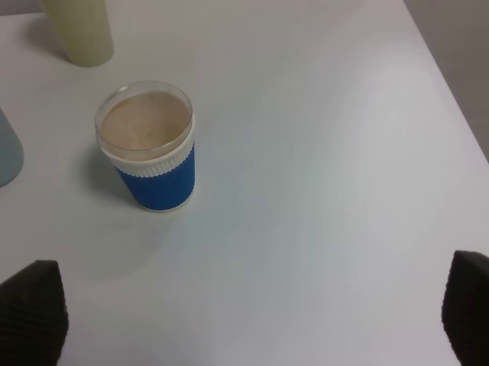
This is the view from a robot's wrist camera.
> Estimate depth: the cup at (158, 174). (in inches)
13.6 inches
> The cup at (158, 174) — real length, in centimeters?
10.6 centimeters
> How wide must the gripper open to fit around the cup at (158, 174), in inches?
2.7 inches
